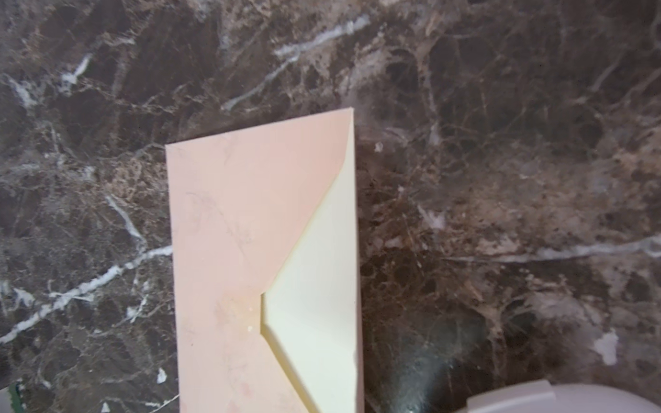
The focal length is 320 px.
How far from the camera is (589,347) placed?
108 mm

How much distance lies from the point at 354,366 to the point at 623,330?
10.6 cm

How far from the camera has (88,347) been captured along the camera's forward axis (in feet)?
0.683

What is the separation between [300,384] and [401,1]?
0.550 ft

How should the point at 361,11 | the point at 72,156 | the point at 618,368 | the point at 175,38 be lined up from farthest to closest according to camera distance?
the point at 72,156 → the point at 175,38 → the point at 361,11 → the point at 618,368

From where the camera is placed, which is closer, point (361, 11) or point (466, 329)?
point (466, 329)

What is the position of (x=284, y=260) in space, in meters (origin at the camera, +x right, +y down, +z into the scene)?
(-0.022, 0.025, 0.157)

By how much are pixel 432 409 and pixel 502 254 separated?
69mm

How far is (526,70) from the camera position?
12.0 cm

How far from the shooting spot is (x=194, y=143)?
0.179m

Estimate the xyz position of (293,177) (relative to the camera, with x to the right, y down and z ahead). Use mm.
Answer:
(-17, -12, 156)

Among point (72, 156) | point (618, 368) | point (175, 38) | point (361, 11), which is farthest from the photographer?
point (72, 156)

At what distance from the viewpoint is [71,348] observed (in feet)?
0.703

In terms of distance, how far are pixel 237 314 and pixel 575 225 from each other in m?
0.156

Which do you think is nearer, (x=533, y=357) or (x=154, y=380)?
(x=533, y=357)

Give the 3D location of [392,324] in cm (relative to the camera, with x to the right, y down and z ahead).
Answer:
(2.8, 4.9, 13.7)

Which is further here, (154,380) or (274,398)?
(154,380)

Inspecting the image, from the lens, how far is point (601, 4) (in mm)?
112

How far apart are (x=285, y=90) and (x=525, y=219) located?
11.9 centimetres

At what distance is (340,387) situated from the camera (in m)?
0.144

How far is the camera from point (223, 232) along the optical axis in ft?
0.561

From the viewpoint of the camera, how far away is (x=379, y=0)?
0.143 metres

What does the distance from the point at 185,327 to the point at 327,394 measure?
3.39 inches
